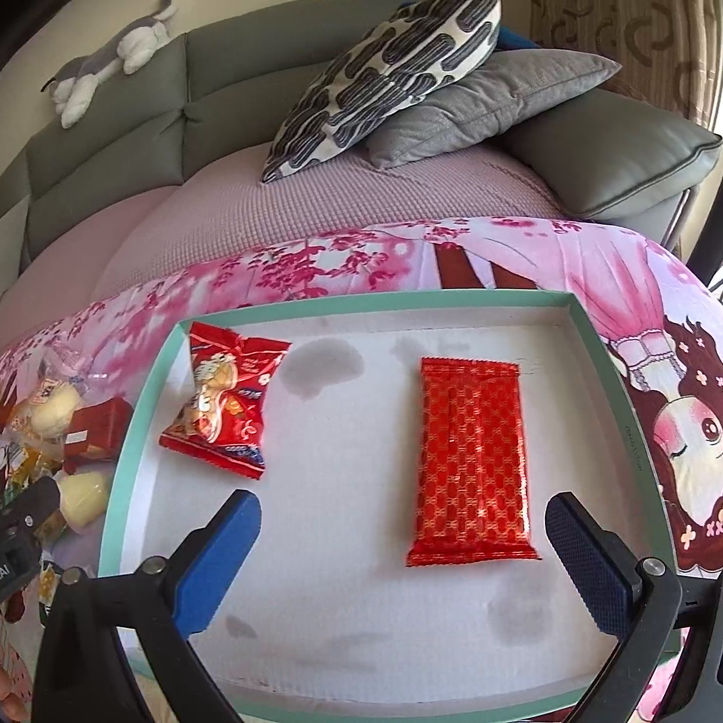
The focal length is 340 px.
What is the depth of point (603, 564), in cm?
6.6
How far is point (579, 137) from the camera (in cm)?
31.5
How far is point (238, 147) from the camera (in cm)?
62.3
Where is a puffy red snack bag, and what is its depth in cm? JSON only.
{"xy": [222, 398], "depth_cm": 16.5}
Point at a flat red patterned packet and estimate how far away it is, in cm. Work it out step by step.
Location: (472, 459)
Edge pixels: (418, 462), (525, 456)
Apparent size = sqrt((525 - 418)^2 + (462 - 456)^2) = 107 px
Physical size: about 5.4 cm
Distance from the camera = focal length * physical size / apparent size = 340 * 5.4 / 107 = 17.2 cm
